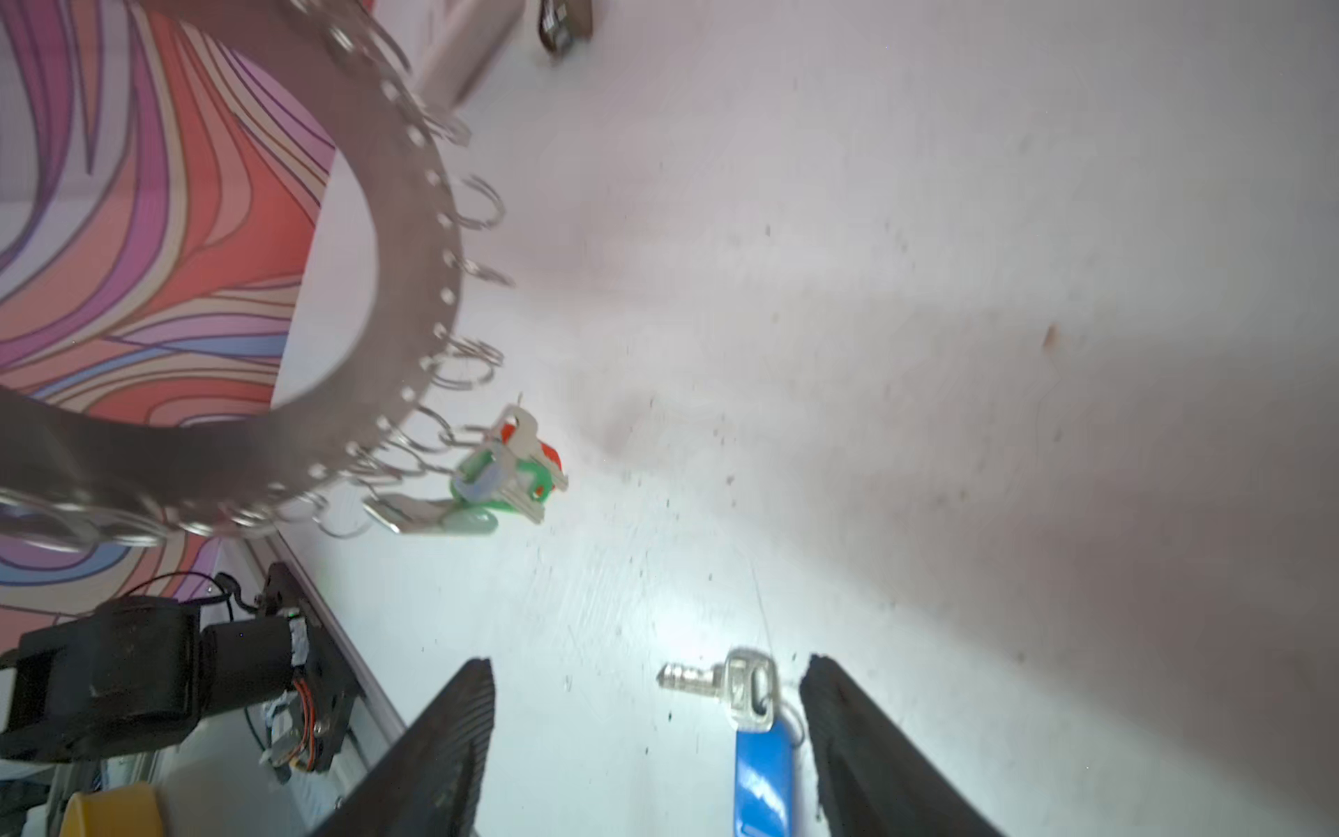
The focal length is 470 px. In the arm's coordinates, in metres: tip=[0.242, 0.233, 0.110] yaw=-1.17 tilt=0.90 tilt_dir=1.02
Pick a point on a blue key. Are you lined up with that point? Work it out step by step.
Blue key: at (764, 759)
Going straight down, the gripper lands at: (798, 613)
Error right in the picture ≈ -0.015 m
Error up in the picture ≈ -0.048 m
Picture right, in the arm's axes = (cos(yaw), sin(yaw)) = (cos(-1.17), sin(-1.17)) = (0.390, -0.921)
Picture up, in the arm's axes = (-sin(yaw), cos(yaw)) = (0.921, 0.390)
Move = error right × picture right + error up × picture up = -0.015 × (0.390, -0.921) + (-0.048) × (0.921, 0.390) = (-0.050, -0.005) m
Goal = tip + move = (0.242, 0.233) + (-0.050, -0.005) = (0.192, 0.228) m
Length of the move = √((-0.050)² + (-0.005)²) = 0.050 m
Lined up (within 0.02 m)? 0.050 ≥ 0.02, so no
